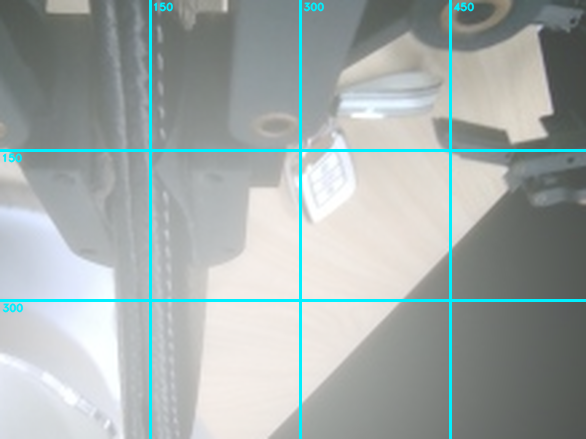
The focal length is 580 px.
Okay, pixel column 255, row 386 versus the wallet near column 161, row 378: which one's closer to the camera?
the wallet near column 161, row 378
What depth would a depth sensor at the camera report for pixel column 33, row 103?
6.8 cm
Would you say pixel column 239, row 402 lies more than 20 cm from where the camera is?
yes
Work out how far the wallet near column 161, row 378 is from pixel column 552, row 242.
68.6 cm
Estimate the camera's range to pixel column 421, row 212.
48.3 cm
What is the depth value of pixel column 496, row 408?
70.5 cm
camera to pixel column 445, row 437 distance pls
72.9 cm
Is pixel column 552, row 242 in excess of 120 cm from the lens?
no
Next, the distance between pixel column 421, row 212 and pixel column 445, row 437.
37.9 cm
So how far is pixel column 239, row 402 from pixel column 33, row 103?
46.9 cm
